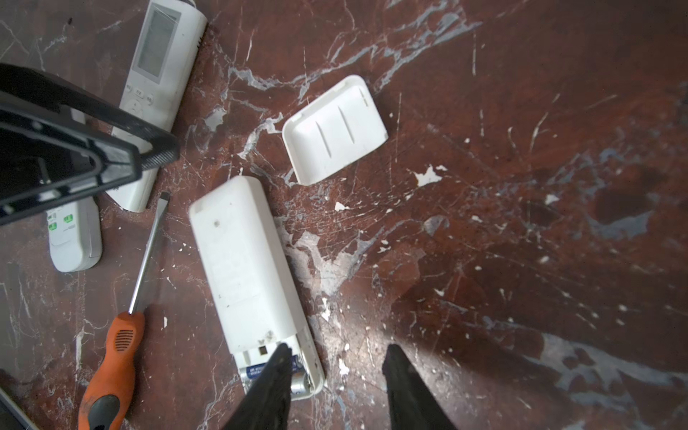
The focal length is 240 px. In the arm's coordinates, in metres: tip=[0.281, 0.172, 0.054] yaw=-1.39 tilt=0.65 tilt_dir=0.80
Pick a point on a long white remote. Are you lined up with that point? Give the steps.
Long white remote: pixel (175, 23)
Where the gripper would land if lowered vertically: (365, 316)
Error right in the image ~ -0.135 m
Error up in the image ~ 0.187 m
Image right, in the arm's axes = (cos(yaw), sin(yaw)) = (cos(-1.39), sin(-1.39)) = (0.180, -0.984)
Image up, in the arm's axes = (-sin(yaw), cos(yaw)) = (0.984, 0.180)
Move = error right * image right + error up * image up = -0.135 * (0.180, -0.984) + 0.187 * (0.984, 0.180) = (0.160, 0.167) m
New position = tip + move = (0.281, 0.172) + (0.160, 0.167) = (0.441, 0.339) m
Distance to move = sqrt(0.160**2 + 0.167**2) = 0.231 m
Lined up (within 0.02 m)? 0.231 >= 0.02, so no
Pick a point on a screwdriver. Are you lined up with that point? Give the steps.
Screwdriver: pixel (106, 400)
Where the gripper would land if lowered vertically: (365, 316)
Error right in the image ~ -0.205 m
Error up in the image ~ -0.080 m
Image right, in the arm's axes = (cos(yaw), sin(yaw)) = (cos(-1.39), sin(-1.39)) = (0.180, -0.984)
Image up, in the arm's axes = (-sin(yaw), cos(yaw)) = (0.984, 0.180)
Move = error right * image right + error up * image up = -0.205 * (0.180, -0.984) + (-0.080) * (0.984, 0.180) = (-0.116, 0.187) m
New position = tip + move = (0.281, 0.172) + (-0.116, 0.187) = (0.165, 0.359) m
Distance to move = sqrt((-0.116)**2 + 0.187**2) = 0.220 m
Lined up (within 0.02 m)? 0.220 >= 0.02, so no
